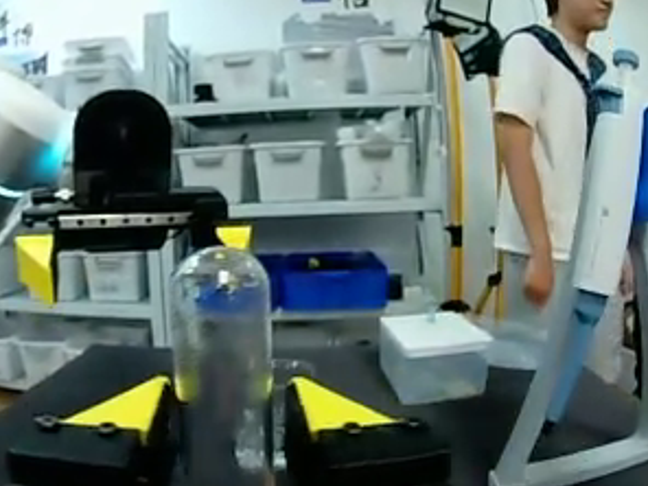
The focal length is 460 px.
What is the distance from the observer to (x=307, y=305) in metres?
1.790

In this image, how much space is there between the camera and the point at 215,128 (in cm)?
218.4

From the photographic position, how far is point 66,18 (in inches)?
85.76

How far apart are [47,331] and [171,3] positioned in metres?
1.901

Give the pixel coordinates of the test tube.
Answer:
(220,340)

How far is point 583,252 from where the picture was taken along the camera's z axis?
9.32 inches

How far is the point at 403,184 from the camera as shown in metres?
1.833

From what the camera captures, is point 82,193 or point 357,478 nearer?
point 357,478

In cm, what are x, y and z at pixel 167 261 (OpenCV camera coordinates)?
(-63.8, 8.0, 182.0)

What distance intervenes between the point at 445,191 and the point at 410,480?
1784 millimetres

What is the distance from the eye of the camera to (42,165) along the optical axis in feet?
1.210

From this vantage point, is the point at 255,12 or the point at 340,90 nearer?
the point at 340,90

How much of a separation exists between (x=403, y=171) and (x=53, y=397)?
61.90 inches

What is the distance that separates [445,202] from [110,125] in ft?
5.410

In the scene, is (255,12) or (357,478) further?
(255,12)

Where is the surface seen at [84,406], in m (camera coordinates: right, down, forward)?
(-0.257, 0.187, 0.440)

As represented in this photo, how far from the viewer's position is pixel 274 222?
7.726ft

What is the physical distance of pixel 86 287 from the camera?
1934mm
